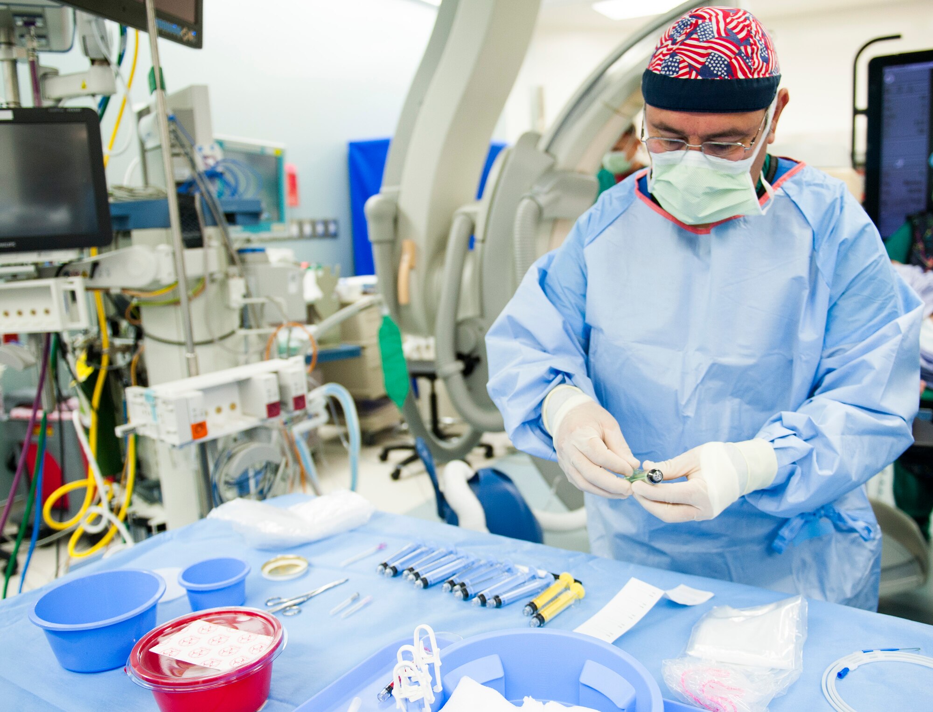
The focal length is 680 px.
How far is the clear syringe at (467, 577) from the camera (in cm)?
109.6
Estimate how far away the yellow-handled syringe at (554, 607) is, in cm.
99.4
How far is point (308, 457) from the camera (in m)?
2.059
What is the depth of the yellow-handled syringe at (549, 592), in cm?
101.1
